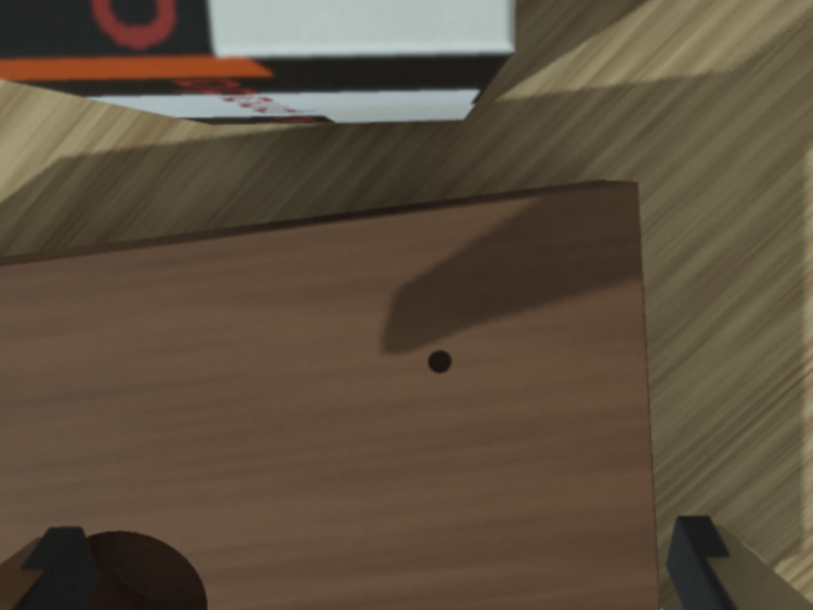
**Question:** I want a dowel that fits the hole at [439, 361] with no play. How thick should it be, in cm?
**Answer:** 0.5

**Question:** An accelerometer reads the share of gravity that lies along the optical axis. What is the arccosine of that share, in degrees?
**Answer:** 12

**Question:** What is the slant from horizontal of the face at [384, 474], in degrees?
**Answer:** 0

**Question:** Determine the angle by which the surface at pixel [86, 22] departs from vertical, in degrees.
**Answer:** 90

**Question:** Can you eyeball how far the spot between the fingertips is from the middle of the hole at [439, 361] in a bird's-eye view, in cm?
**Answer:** 2.3

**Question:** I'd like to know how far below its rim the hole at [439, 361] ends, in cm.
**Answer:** 0.6

